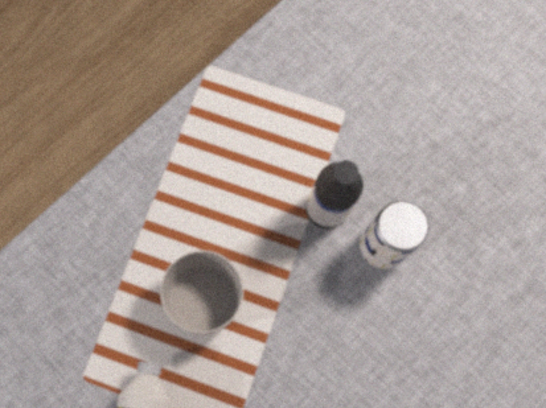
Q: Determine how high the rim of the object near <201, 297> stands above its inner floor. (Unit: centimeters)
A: about 6.9 centimeters
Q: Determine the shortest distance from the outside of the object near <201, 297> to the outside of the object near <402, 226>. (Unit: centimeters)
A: about 17.5 centimeters
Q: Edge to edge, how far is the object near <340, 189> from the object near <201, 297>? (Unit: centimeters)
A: about 13.3 centimeters
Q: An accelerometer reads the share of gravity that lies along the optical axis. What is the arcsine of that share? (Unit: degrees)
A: about 74 degrees
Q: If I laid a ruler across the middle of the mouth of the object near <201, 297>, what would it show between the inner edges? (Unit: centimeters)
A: about 10.3 centimeters
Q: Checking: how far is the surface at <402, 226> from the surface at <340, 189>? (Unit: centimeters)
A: about 9.2 centimeters
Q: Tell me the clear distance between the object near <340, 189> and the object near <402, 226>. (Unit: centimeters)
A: about 3.0 centimeters
